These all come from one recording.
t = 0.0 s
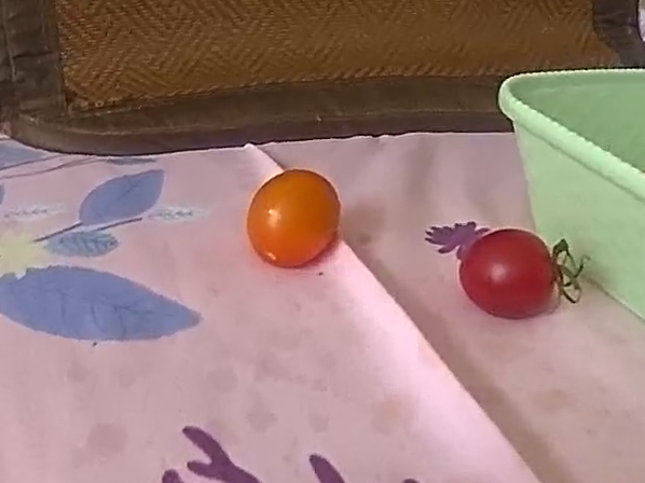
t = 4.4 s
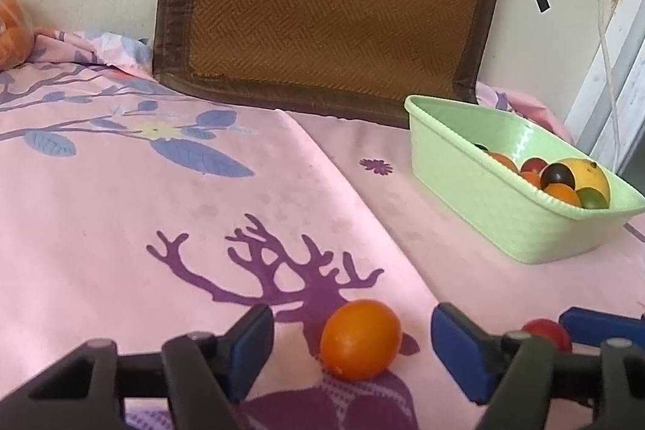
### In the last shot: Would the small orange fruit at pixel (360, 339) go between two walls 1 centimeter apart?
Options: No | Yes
No

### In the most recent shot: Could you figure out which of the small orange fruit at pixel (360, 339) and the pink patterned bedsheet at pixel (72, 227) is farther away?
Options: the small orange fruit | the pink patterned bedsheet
the pink patterned bedsheet

